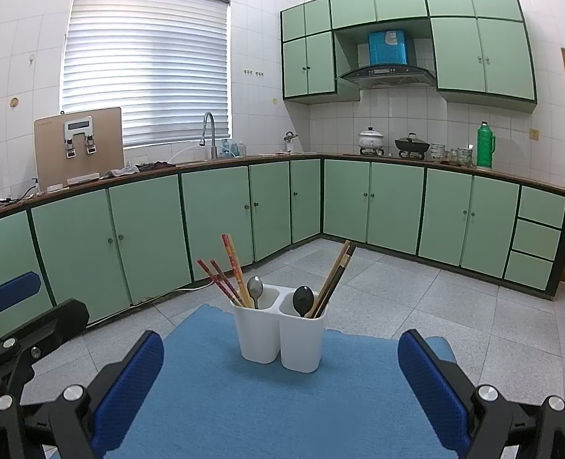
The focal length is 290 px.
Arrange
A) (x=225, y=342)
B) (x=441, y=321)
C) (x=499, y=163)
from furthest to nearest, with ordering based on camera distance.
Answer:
(x=499, y=163), (x=441, y=321), (x=225, y=342)

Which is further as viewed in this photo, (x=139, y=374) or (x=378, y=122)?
(x=378, y=122)

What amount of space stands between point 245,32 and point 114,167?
1823mm

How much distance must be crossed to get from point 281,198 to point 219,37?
5.161ft

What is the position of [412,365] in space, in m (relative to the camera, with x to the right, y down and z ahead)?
(0.049, 0.050, 0.090)

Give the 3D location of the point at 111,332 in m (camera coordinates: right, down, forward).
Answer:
(-0.938, 0.541, 1.285)

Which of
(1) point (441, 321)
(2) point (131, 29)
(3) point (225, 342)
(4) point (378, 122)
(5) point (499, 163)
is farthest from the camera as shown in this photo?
(4) point (378, 122)

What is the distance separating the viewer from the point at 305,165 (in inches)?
93.13

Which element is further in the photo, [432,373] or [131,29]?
[131,29]

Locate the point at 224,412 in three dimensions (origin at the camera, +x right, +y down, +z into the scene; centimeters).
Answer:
(-8.6, 26.8, 35.5)

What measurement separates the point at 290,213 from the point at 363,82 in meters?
1.408

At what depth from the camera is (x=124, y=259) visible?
1.382 meters

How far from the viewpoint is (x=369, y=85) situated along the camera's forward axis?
95.40 inches

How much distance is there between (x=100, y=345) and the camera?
1168mm

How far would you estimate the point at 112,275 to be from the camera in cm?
133.6

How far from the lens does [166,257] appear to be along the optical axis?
157.8 cm

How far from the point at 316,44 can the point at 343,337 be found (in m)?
2.680

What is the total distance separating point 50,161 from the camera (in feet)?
3.752

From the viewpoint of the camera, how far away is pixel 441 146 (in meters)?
1.862

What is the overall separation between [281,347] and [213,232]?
141.4cm

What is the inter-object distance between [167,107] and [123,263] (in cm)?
124.8

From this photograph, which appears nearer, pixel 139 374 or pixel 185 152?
pixel 139 374

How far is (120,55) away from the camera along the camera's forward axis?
153.5cm
